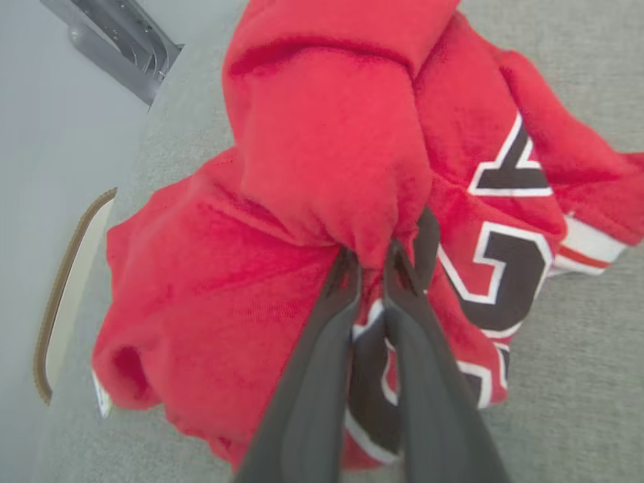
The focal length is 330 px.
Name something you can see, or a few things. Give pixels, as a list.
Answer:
- garment [308,133]

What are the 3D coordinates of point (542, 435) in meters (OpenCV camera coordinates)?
(0.078, 0.070, 0.108)

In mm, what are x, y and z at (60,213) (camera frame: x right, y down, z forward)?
(-374, -40, 499)

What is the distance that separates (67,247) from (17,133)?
6.44 inches

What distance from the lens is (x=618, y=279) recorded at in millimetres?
111

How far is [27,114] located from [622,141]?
62.9 cm

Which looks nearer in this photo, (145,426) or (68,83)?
(145,426)

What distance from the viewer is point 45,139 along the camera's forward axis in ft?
1.566

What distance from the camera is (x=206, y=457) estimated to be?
0.501 feet

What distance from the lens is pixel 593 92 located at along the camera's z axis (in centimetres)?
13.3

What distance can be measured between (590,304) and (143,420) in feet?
0.680

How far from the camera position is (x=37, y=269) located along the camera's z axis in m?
0.473

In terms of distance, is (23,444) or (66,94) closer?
(23,444)

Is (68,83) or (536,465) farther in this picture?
(68,83)

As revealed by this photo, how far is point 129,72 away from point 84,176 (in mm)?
202

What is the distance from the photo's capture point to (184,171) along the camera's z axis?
0.208 m

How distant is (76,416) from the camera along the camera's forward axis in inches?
7.53

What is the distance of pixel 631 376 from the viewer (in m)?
0.102
